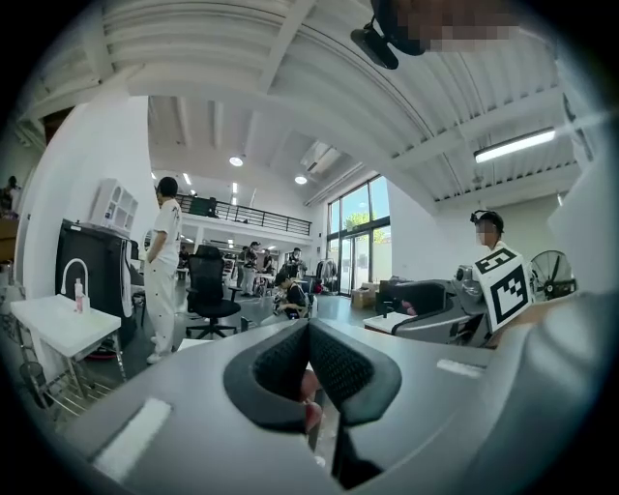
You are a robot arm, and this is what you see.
Question: Estimate how far from the lens the point at column 265, row 296 is. I need it in feet. Digits only.
Answer: 13.7

Question: Determine whether the point at column 278, row 214 or the point at column 308, row 282 is closer to the camera.
Answer: point at column 308, row 282

Question: Tell me how far into the scene the point at column 356, row 177 sits, measured from the camera. I need it in feet. Digits only.
Answer: 17.3

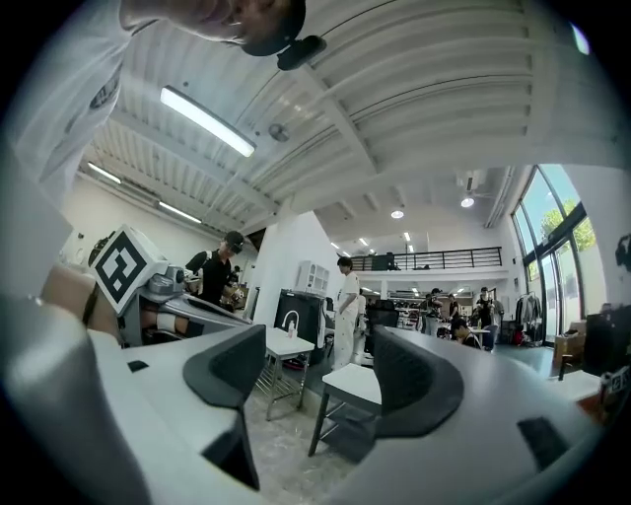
Question: Estimate how far from the lens the point at column 413, row 162 is. I need it in feet. Digits only.
Answer: 4.1

Question: Determine whether the point at column 308, row 376 or the point at column 433, row 200 is closer to the camera.
Answer: point at column 308, row 376

Question: Tell me how far into the scene the point at column 249, row 144 sits, measured from the camera. I need it in feet. Digits only.
Answer: 4.0

